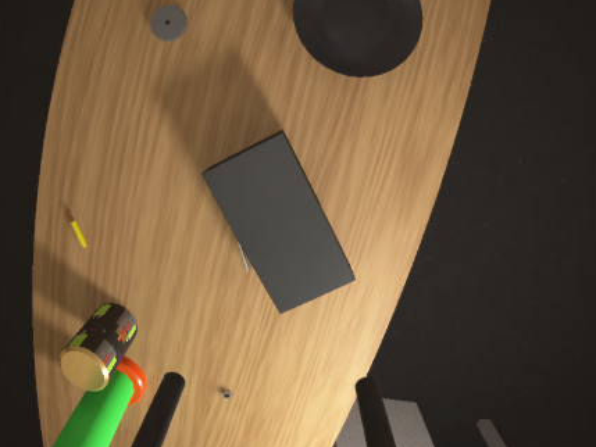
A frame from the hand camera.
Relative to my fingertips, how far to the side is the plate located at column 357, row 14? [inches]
3.3 inches to the right
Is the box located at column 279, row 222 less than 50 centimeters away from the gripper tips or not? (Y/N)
Y
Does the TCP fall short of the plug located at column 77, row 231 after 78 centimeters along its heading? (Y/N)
N
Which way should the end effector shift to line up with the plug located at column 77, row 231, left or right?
Left
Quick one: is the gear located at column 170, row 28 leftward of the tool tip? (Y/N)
Y
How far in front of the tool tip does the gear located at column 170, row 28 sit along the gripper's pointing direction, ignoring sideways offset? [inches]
12.4 inches
